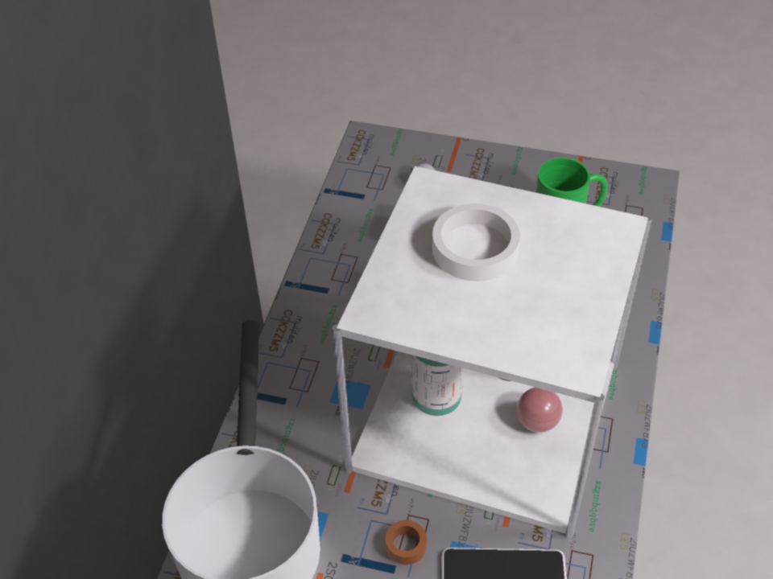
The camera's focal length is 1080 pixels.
Is it more than 8.2 feet from the camera to the ball near [539, 409]?
[1] Yes [2] No
2
Could you figure out which of pixel [158, 546] and pixel [316, 565] is farther away?
[1] pixel [158, 546] [2] pixel [316, 565]
1
The pot near [243, 503] is how far from the camera?
[1] 4.3 feet [2] 2.1 feet [3] 8.9 feet
1
i need the depth for pixel [203, 533]
[1] 2.3 feet [2] 4.2 feet
2
Need depth of pixel [250, 338] from the camera.
[1] 6.4 feet [2] 4.3 feet
2
what's the real distance pixel [203, 533] to the ball near [539, 409]
[1] 1.4 feet [2] 0.9 feet
1
